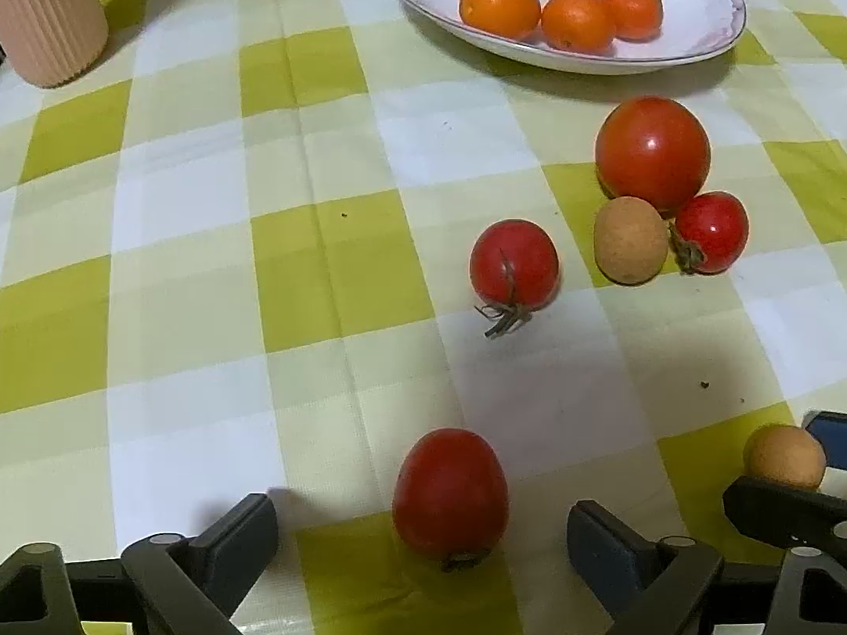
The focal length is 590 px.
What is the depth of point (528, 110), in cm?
22.9
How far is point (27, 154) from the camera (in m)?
0.220
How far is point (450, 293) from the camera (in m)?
0.193
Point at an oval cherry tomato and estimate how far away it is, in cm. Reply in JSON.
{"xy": [513, 267], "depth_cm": 17.5}
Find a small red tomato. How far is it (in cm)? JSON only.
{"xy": [712, 224], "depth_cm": 18.2}
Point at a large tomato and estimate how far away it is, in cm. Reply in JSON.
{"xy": [652, 150], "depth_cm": 18.0}
